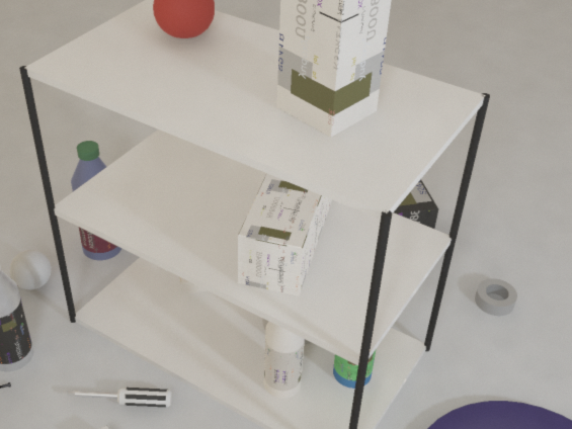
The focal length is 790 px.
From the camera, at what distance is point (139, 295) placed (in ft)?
3.647

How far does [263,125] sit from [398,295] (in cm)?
24.6

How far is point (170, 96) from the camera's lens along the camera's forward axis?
2.612 ft

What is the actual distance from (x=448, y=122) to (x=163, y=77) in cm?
29.5

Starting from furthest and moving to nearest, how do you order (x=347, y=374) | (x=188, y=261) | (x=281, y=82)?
(x=347, y=374)
(x=188, y=261)
(x=281, y=82)

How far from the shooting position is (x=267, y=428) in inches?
37.76

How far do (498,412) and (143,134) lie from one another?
79.0cm

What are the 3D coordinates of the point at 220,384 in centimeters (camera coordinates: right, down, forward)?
(-8.3, 21.5, 99.9)

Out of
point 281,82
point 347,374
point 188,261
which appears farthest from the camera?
point 347,374

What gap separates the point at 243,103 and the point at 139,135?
680mm

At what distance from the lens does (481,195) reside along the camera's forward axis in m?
1.332

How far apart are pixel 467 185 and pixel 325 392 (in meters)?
0.316

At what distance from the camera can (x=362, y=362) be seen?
0.785 m

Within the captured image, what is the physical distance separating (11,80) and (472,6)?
1058 mm

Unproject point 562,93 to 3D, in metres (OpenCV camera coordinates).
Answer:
(0.545, -0.239, 1.593)

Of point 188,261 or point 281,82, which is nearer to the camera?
point 281,82

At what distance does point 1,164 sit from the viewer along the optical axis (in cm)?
134.9

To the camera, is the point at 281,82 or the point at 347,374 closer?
the point at 281,82

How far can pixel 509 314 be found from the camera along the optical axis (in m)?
1.127

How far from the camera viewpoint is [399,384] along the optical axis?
1.012 metres

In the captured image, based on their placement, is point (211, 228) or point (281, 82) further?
point (211, 228)

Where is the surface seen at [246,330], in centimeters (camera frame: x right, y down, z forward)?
(-5.4, 15.7, 107.1)

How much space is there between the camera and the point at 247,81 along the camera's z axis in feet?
2.703
